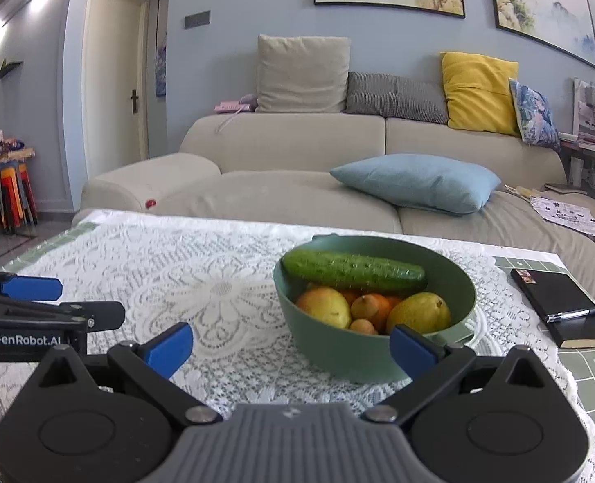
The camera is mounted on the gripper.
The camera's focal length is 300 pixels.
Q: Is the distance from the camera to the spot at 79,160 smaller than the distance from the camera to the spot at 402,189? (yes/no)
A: no
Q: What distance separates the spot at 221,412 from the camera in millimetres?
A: 220 millimeters
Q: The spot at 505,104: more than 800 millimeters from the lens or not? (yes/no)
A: yes
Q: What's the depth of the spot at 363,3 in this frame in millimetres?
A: 1173 millimeters
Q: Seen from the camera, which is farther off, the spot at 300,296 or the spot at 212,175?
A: the spot at 212,175
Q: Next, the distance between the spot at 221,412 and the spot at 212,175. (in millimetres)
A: 1196 millimeters
